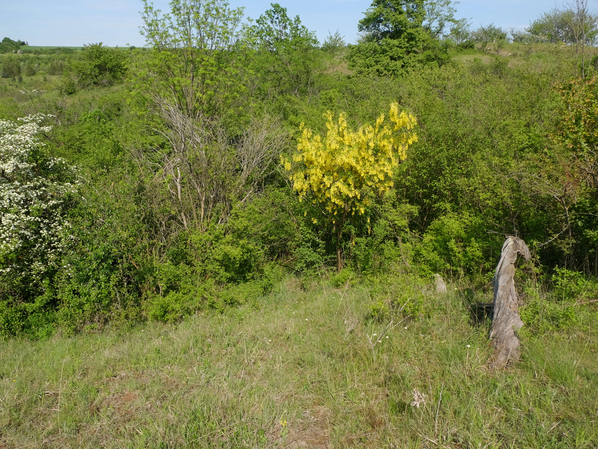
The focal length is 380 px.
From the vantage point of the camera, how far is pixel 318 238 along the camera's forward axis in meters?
9.26

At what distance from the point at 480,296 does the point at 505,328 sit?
194cm

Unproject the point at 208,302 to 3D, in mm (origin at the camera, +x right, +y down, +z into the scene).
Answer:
(-1956, 1686, 8191)

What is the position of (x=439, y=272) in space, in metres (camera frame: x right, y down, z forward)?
(2.86, 0.99, 7.81)

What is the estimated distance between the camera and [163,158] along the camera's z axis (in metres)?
11.8

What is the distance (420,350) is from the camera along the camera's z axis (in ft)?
15.0

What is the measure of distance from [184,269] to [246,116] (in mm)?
8432

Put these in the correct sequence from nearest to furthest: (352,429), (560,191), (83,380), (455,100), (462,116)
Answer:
1. (352,429)
2. (83,380)
3. (560,191)
4. (462,116)
5. (455,100)

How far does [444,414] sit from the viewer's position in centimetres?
351

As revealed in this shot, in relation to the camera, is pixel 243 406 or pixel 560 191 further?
pixel 560 191

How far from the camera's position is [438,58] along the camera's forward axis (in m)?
24.1

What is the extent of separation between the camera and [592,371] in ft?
12.2

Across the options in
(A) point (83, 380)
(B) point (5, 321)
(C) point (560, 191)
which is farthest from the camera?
(B) point (5, 321)

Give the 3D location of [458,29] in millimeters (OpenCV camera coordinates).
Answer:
(13651, -16701, 32982)

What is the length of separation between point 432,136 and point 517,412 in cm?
741

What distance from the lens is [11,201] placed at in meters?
8.88

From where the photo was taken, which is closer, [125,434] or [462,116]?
[125,434]

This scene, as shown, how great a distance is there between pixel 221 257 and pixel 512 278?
6.32m

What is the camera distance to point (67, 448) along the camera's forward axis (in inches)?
137

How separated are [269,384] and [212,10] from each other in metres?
15.4

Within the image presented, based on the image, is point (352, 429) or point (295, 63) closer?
point (352, 429)

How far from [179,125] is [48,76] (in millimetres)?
57845

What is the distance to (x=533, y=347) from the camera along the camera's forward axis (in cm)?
415
